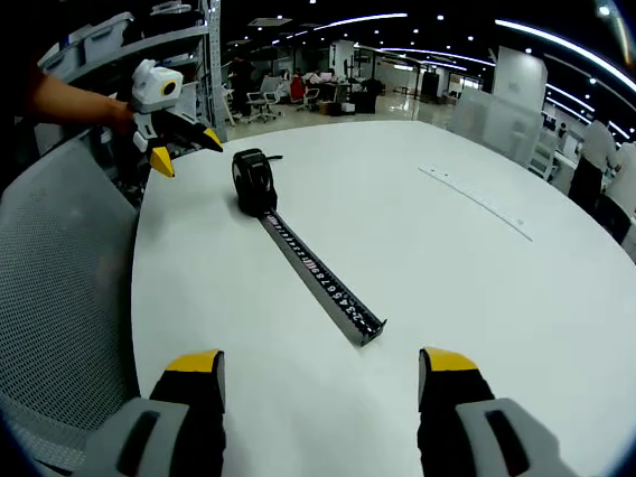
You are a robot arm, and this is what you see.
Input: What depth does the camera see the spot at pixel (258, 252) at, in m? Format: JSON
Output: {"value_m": 0.280}
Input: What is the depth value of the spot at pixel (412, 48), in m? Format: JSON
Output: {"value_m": 4.417}
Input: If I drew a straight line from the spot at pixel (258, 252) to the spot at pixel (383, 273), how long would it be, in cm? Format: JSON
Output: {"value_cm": 14.9}
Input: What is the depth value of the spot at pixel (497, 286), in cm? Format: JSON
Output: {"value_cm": 23.3}
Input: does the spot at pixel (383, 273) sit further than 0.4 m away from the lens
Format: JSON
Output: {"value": false}
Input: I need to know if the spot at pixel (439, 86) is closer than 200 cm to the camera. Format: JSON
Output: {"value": false}
